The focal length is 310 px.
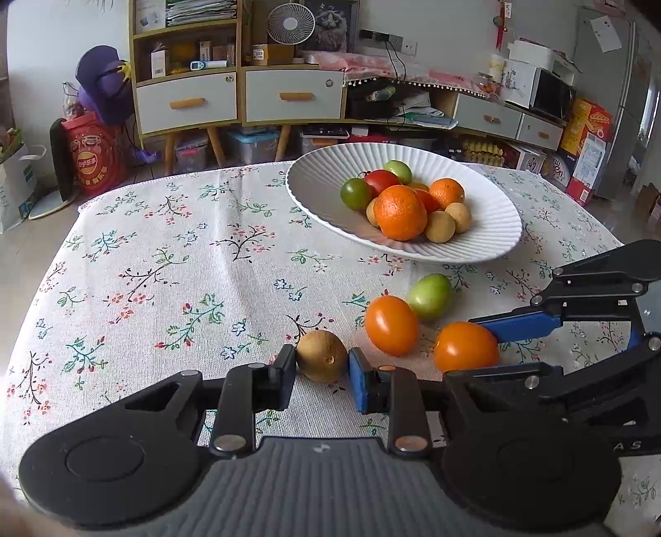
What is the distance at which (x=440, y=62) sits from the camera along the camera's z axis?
3.818 ft

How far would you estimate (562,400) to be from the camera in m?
0.09

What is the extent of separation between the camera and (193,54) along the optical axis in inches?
32.75

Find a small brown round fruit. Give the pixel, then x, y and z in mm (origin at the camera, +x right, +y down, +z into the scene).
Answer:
[321,355], at (0, 36, 148)

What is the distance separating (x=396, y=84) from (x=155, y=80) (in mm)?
893

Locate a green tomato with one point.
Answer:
(430, 295)

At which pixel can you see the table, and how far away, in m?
[165,256], 0.222 m

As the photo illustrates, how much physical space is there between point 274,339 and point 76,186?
1.28 m

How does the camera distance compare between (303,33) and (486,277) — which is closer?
(486,277)

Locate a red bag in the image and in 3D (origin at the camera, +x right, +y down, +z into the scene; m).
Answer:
(93,153), at (-0.860, -0.488, 0.849)

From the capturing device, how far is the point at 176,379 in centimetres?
9.3

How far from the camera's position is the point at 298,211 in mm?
281

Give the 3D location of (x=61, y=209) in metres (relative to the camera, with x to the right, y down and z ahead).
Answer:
(-1.036, -0.293, 0.872)

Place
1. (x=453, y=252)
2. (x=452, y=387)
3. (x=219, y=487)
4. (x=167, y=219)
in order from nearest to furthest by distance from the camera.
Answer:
(x=219, y=487) → (x=452, y=387) → (x=453, y=252) → (x=167, y=219)

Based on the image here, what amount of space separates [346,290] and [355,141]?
109.5 centimetres

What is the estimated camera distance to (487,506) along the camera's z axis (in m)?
0.04

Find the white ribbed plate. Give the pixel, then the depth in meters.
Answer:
[488, 236], 0.219 meters

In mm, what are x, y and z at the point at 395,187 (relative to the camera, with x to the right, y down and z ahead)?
(53, -68, 208)

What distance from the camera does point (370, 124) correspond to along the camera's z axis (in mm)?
1128

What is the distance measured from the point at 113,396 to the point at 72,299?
0.10 m

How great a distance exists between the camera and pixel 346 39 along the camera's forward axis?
102.2 centimetres

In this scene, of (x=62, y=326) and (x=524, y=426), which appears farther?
(x=62, y=326)
